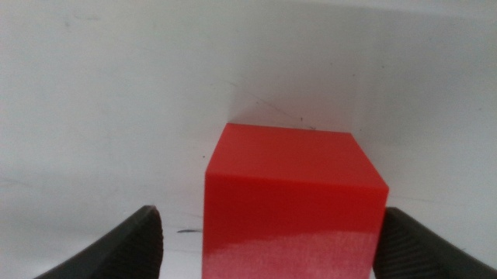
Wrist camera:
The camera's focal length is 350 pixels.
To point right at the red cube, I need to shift 1 centimeter to the right and 2 centimeters up.
